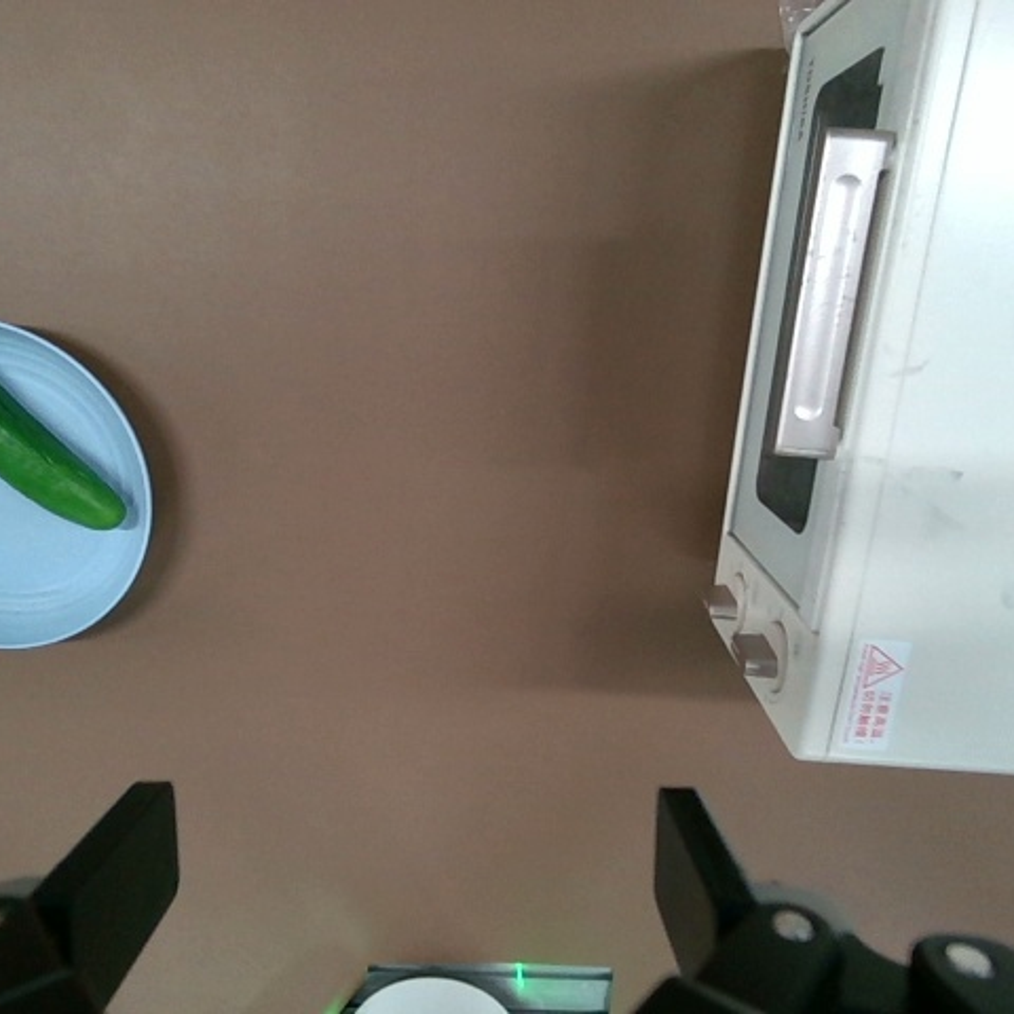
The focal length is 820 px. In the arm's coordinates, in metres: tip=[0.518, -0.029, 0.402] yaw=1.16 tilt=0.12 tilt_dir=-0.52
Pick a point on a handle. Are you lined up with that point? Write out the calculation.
Handle: pixel (856, 153)
Going straight down, the gripper lands at: (477, 439)
Offset right in the image ≈ 0.160 m
Offset up in the image ≈ 0.144 m
Image right, in the arm's axes = (cos(yaw), sin(yaw)) = (cos(1.16), sin(1.16)) = (0.399, 0.917)
Image up, in the arm's axes = (-sin(yaw), cos(yaw)) = (-0.917, 0.399)
Move = offset right × image right + offset up × image up = 0.160 × (0.399, 0.917) + 0.144 × (-0.917, 0.399) = (-0.068, 0.204) m
Target = tip + move = (0.518, -0.029) + (-0.068, 0.204) = (0.450, 0.175) m
Distance to move = √((-0.068)² + 0.204²) = 0.215 m
Lined up (within 0.02 m)? 0.215 ≥ 0.02, so no
